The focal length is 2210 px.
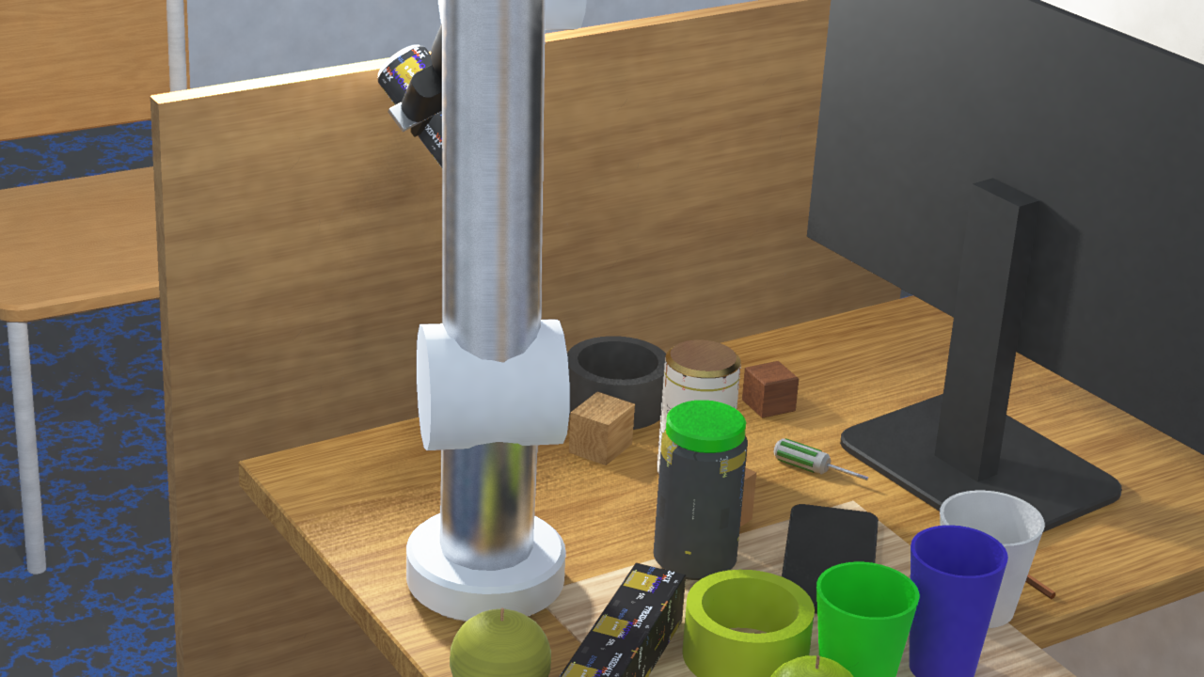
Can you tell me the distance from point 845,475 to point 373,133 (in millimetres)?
537

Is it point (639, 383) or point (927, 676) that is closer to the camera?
point (927, 676)

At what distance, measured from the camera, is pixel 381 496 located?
1.92 metres

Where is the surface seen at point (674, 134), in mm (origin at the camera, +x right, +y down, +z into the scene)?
(74, -207, 2246)

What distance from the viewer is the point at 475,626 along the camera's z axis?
164.4cm

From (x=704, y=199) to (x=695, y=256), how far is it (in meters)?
0.06

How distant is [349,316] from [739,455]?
20.03 inches

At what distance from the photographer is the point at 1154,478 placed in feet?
6.63

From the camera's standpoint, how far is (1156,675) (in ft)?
7.37

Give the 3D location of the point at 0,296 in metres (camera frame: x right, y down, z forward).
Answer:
(-0.870, -0.061, 3.196)

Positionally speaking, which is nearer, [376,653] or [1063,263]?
[1063,263]

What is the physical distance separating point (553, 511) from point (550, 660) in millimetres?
278

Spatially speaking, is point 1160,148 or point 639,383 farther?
point 639,383

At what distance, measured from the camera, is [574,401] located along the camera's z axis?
2.06m

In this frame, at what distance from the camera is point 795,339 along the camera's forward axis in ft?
7.31

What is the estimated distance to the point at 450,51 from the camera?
5.319 feet

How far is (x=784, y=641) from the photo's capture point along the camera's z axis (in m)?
1.68

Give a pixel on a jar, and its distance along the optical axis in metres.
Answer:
[700, 489], 1.782 metres
